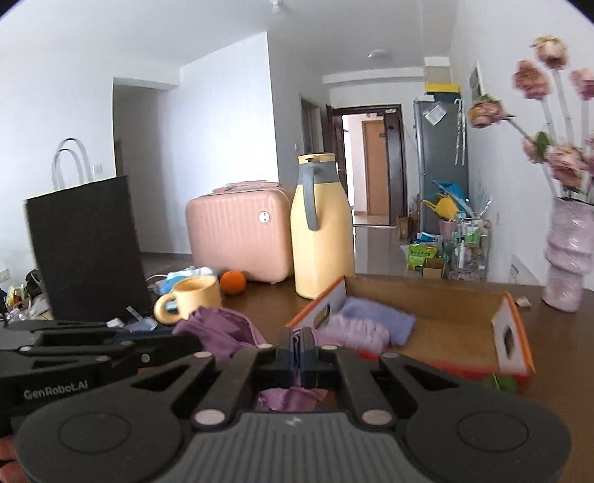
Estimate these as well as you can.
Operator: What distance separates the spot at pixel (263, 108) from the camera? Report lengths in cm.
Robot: 280.8 cm.
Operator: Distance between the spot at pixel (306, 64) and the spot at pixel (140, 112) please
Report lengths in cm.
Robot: 255.9 cm.
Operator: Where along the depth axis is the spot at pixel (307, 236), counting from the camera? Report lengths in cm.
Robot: 59.1 cm.
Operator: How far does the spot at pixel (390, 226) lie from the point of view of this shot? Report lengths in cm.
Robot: 471.1 cm.
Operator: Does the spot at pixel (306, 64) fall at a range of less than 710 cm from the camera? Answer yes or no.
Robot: Yes.
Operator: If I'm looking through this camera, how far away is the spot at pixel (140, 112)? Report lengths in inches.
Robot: 138.4 in.
